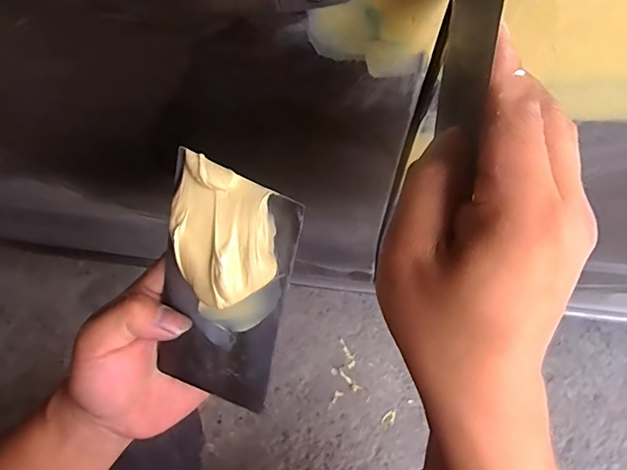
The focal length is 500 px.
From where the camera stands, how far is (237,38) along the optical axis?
27.5cm

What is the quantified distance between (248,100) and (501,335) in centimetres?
24.3

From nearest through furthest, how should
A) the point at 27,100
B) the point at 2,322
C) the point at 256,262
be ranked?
the point at 256,262
the point at 27,100
the point at 2,322

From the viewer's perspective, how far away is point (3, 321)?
993 mm

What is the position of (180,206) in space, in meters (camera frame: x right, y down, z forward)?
(-0.068, -0.014, 0.252)

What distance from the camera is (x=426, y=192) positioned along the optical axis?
17.9 cm

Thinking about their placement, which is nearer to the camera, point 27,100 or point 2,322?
point 27,100

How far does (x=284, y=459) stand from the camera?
860 millimetres

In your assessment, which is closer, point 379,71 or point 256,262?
point 256,262

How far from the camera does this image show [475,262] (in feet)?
0.524

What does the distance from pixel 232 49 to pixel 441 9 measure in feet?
0.389

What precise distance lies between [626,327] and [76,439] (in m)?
1.008

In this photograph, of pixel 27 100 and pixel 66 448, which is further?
pixel 27 100

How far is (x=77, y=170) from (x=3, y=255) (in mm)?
709

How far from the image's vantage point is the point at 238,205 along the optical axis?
0.248 m

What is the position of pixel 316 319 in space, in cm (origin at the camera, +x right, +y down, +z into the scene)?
(0.6, 16.8, 98.9)

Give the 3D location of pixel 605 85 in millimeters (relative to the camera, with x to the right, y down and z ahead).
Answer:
(153, -79, 260)

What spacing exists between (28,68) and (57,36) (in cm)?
3.6

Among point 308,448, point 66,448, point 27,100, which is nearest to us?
point 66,448

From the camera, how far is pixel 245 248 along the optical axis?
0.807ft

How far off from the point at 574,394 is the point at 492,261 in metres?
0.929

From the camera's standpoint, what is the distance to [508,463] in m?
0.185

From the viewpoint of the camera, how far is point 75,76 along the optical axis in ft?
1.369
